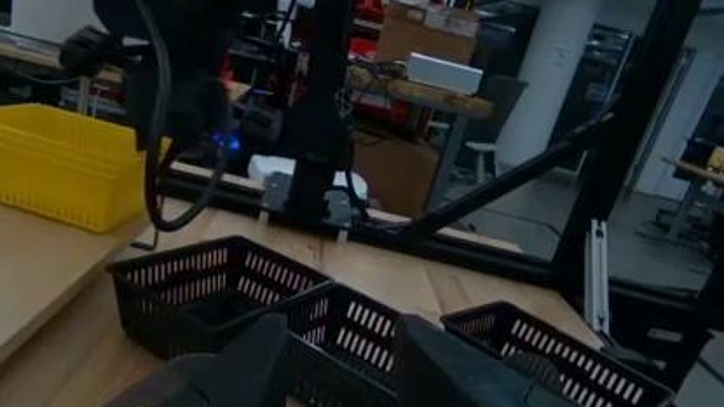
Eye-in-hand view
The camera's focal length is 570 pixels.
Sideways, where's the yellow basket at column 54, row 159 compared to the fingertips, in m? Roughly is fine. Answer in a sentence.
Lining my fingers up with the yellow basket at column 54, row 159 takes a sideways move of 0.21 m to the left.
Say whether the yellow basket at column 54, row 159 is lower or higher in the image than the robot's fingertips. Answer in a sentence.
In the image, the yellow basket at column 54, row 159 appears higher than the robot's fingertips.
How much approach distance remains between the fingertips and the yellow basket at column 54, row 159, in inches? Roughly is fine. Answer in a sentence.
The axial distance from the jaws to the yellow basket at column 54, row 159 is 14 in.
